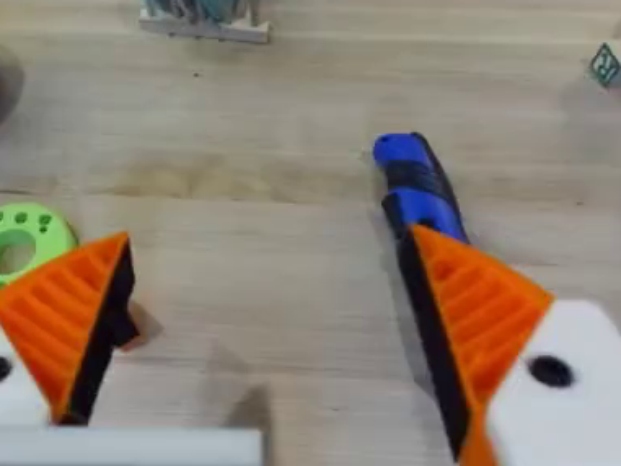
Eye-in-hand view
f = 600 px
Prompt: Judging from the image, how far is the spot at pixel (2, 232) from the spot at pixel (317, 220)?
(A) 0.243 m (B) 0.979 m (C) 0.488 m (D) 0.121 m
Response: A

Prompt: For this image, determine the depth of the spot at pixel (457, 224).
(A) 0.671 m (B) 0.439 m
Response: B

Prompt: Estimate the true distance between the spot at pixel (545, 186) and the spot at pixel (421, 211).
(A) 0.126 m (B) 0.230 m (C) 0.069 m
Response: A

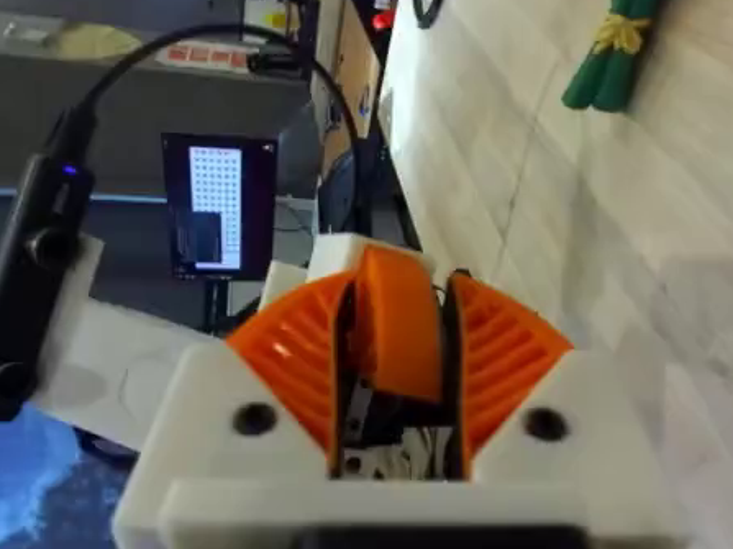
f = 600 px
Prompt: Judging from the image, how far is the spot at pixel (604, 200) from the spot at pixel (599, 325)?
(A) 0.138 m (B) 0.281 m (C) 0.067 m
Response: C

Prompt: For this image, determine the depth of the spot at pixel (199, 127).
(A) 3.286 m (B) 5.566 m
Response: A

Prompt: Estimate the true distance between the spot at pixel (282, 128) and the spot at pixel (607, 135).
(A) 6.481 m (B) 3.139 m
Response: B

